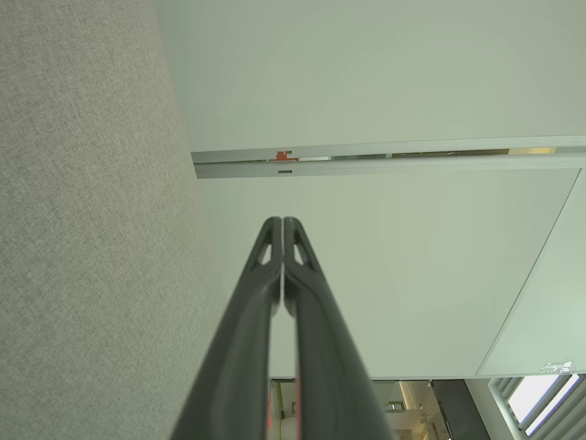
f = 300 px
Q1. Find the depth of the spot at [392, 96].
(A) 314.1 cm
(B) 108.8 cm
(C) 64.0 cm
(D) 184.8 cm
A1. C

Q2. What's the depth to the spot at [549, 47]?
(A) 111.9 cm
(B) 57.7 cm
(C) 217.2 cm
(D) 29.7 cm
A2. B

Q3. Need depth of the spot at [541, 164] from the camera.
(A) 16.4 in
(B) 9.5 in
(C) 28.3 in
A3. C

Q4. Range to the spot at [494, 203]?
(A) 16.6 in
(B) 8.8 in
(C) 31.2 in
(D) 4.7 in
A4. C

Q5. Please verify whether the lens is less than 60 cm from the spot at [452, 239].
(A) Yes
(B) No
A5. B

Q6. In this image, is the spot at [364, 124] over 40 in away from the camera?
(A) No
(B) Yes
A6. A

